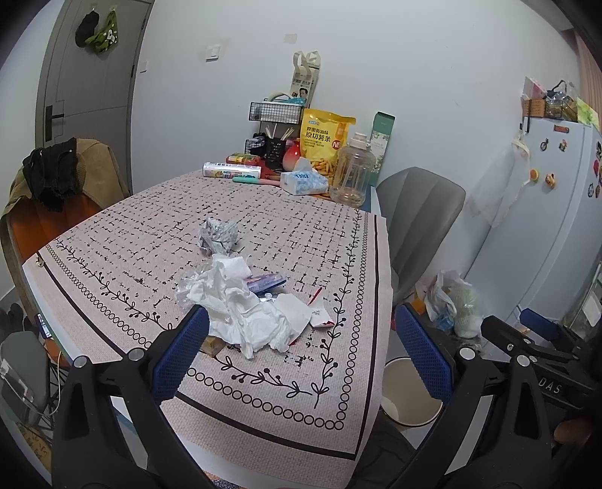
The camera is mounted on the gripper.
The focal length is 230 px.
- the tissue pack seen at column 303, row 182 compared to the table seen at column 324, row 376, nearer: The table.
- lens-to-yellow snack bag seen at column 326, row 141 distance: 32 inches.
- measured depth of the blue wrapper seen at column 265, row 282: 11 inches.
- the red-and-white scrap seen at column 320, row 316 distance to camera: 12 inches.
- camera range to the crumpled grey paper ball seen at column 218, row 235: 14 inches.
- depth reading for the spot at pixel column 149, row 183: 60 inches.
